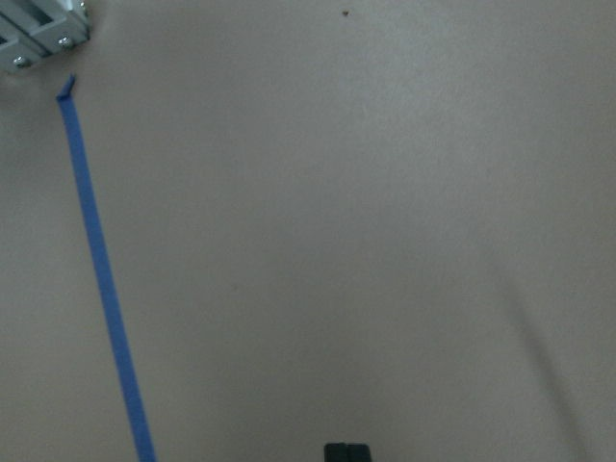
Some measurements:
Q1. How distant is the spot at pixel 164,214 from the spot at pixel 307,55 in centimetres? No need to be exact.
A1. 13 centimetres.

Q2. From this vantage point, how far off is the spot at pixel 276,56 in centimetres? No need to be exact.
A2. 27 centimetres.

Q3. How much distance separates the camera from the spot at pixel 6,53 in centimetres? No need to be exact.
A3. 28 centimetres.

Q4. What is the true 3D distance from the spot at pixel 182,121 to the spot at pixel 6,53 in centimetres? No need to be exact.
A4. 12 centimetres.

